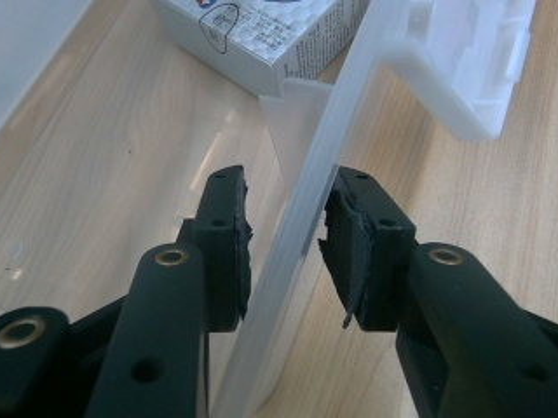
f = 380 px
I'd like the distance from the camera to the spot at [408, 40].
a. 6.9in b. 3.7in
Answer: b
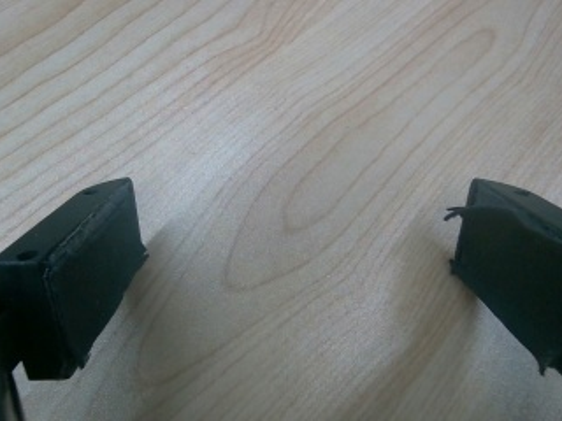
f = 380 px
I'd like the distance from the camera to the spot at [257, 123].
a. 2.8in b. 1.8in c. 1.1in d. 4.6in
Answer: d
